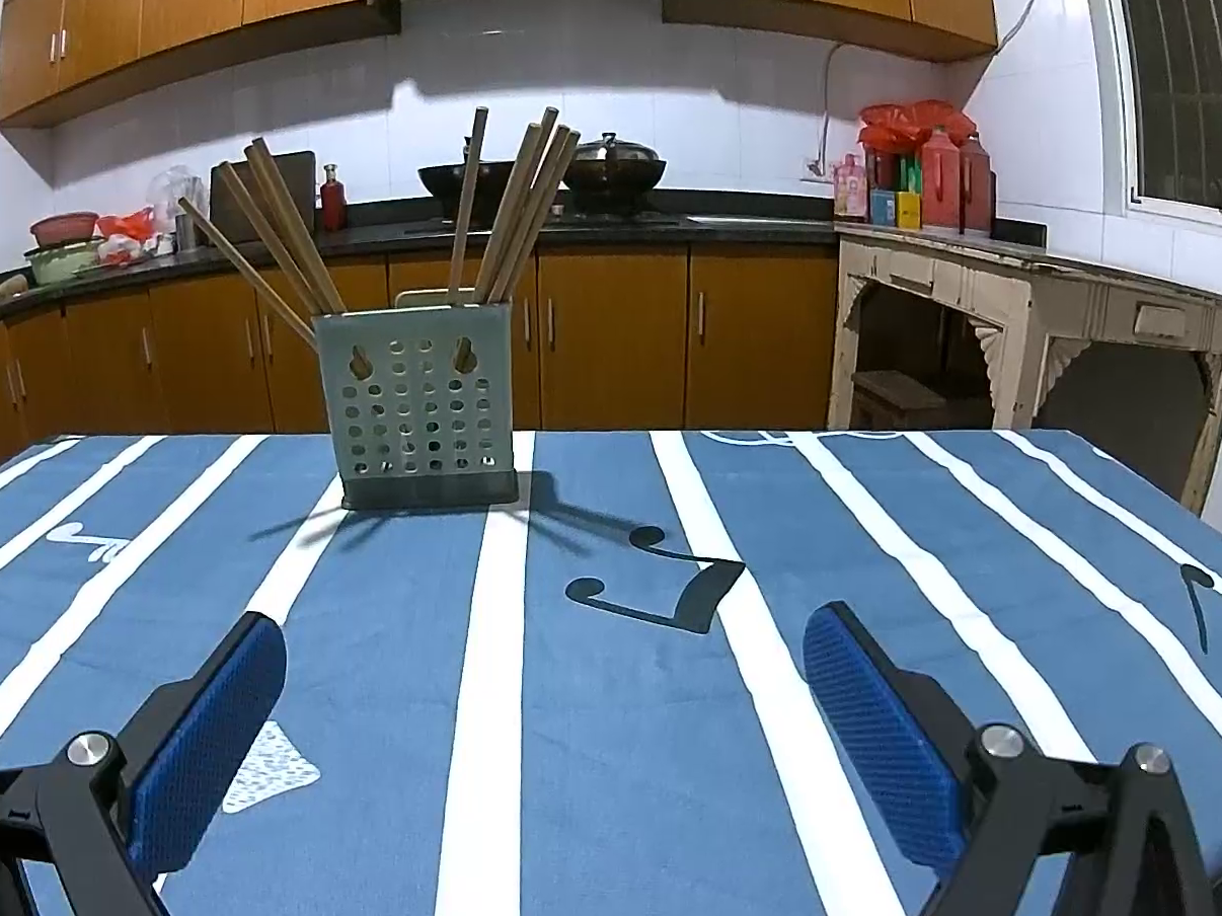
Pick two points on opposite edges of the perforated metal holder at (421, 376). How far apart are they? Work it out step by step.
Actual size ~ 12.8 cm
Opposite edges: (326, 404), (511, 396)
Size in the image = sqrt((511 - 326)**2 + (404 - 396)**2) = 185 px
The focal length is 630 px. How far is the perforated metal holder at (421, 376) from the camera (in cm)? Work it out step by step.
Distance from the camera = focal length * actual size / size in the image = 630 * 12.8 / 185 = 43.6 cm
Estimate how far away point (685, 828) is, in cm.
19.5
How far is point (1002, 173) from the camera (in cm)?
156.5
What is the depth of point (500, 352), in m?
0.408
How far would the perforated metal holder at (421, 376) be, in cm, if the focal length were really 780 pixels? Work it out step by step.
Distance from the camera = focal length * actual size / size in the image = 780 * 12.8 / 185 = 54.0 cm
